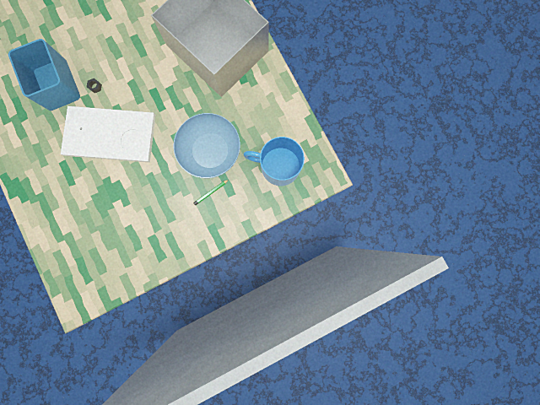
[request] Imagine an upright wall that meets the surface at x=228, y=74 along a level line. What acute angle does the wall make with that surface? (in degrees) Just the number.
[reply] 0
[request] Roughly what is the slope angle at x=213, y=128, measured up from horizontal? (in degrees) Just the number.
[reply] 37
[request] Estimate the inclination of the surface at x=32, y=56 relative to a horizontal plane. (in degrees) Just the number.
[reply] 90
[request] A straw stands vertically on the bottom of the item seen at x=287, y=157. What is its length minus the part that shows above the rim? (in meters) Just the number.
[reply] 0.073
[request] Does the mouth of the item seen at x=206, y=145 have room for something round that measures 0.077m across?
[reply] yes
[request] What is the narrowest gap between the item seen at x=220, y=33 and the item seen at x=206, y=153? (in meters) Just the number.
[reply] 0.057
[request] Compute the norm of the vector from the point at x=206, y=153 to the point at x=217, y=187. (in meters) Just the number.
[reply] 0.078
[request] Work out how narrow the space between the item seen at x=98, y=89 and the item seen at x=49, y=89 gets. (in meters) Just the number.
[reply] 0.023
